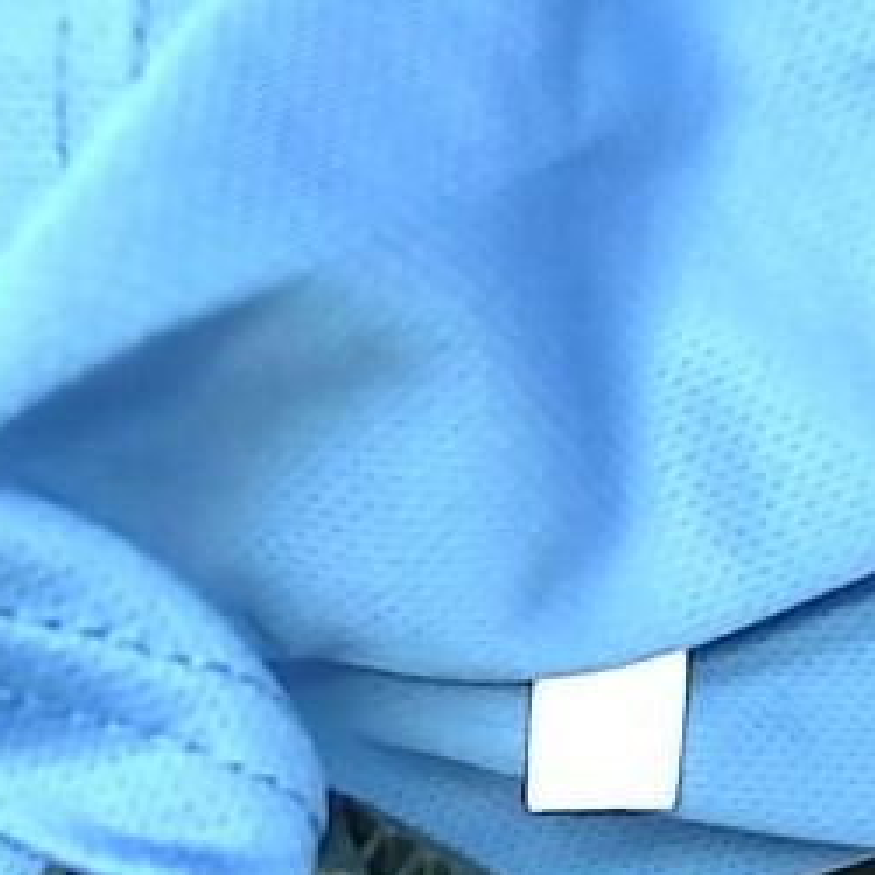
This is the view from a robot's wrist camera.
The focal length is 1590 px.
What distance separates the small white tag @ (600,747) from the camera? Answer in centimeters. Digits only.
15.2
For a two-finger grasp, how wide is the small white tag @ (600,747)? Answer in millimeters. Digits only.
15
